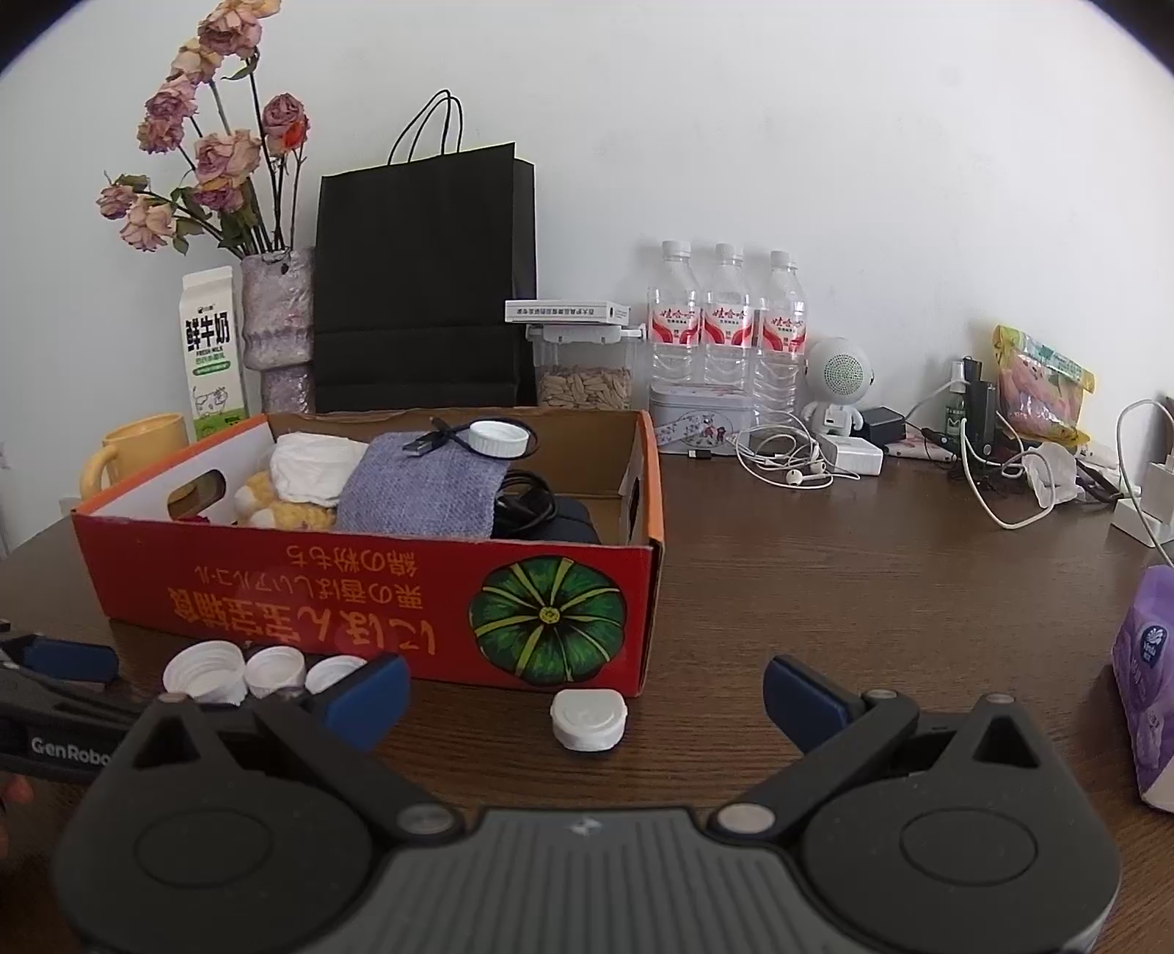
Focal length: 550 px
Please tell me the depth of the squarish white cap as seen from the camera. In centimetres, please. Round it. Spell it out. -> Nineteen centimetres.
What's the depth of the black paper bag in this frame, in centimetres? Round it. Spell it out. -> Fifty-two centimetres.
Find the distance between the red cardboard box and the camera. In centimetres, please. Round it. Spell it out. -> Twenty centimetres.
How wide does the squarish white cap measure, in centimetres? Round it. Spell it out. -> Three centimetres.
